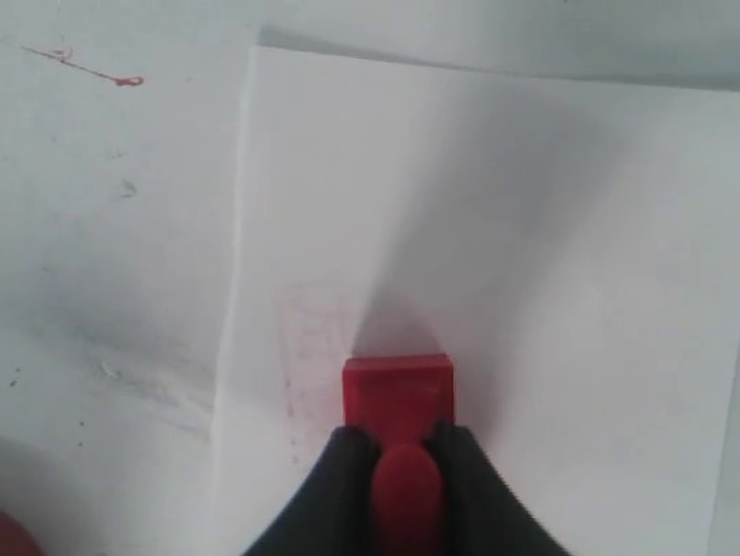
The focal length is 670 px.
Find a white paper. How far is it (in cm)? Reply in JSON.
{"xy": [559, 245], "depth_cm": 13.8}
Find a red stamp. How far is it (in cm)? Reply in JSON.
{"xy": [397, 388], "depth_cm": 11.6}
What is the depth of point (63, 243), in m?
0.14
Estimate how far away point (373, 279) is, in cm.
13.8
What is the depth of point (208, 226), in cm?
13.7
